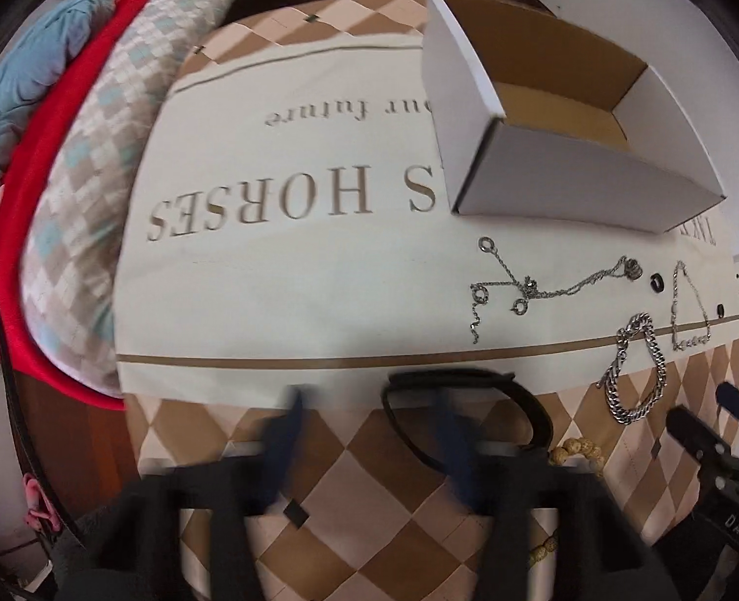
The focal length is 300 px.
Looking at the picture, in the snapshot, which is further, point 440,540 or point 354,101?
point 354,101

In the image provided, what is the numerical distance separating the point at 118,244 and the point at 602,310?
388 mm

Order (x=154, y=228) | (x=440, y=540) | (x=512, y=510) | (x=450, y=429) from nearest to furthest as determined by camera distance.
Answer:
(x=512, y=510)
(x=450, y=429)
(x=440, y=540)
(x=154, y=228)

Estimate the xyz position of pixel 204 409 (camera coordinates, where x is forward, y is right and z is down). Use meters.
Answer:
(0.135, -0.087, 0.057)

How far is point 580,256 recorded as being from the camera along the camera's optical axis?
139 mm

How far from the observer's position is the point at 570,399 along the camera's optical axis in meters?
0.127

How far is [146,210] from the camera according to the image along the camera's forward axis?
0.515 feet

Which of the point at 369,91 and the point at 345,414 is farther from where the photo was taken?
the point at 369,91

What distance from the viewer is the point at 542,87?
15.8 cm

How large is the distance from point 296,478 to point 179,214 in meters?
0.165

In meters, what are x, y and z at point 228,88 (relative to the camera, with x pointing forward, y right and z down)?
(0.172, -0.108, -0.166)

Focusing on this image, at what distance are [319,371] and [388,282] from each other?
5.3 cm

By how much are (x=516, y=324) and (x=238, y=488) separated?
0.441 feet

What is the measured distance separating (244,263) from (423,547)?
17.8 centimetres

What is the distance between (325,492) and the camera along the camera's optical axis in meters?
0.126

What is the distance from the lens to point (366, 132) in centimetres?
15.6

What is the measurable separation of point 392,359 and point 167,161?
20.3 cm

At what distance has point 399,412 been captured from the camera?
0.131 m

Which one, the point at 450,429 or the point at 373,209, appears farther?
the point at 373,209

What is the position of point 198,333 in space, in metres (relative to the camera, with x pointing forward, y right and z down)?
(0.141, -0.091, 0.017)

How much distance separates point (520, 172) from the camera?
0.106m

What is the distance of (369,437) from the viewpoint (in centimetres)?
12.9

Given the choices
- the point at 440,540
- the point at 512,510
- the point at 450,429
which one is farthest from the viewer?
the point at 440,540
